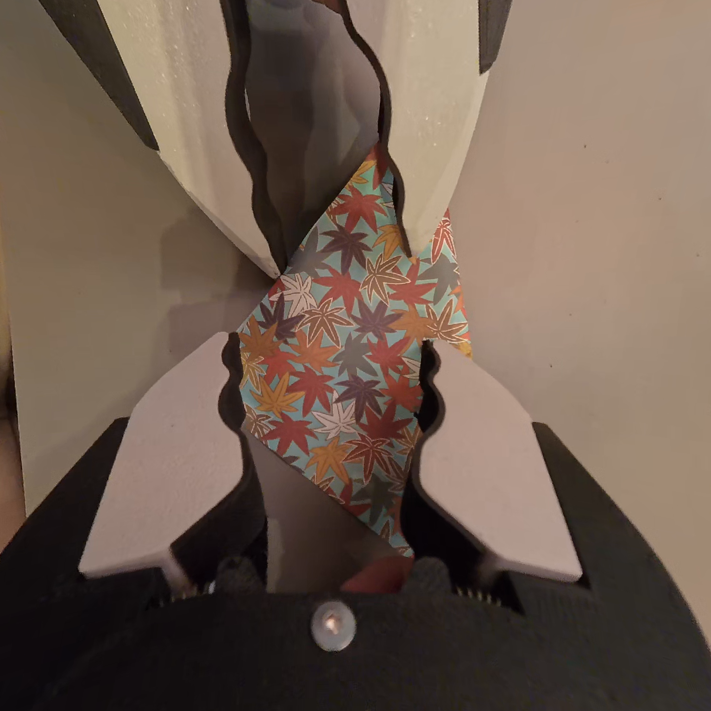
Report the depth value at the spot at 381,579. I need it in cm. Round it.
13 cm or so.

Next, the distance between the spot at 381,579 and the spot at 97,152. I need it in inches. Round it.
About 8 in apart.

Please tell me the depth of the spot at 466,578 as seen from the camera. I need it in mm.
Its depth is about 67 mm.

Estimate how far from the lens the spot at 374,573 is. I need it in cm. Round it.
The depth is 13 cm.

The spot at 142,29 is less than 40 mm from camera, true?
No.

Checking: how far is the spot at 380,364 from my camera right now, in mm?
About 145 mm.

